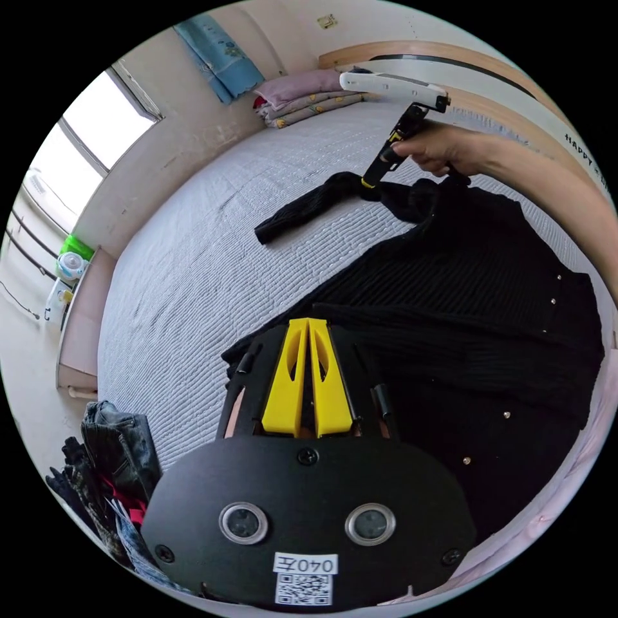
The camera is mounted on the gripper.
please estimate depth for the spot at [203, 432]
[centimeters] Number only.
19.5
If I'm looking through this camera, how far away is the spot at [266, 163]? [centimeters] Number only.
47.6
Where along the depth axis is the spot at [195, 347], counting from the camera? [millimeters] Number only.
256
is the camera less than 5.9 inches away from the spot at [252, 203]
No.
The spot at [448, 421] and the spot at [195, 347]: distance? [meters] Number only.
0.340
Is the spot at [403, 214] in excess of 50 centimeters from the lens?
No.
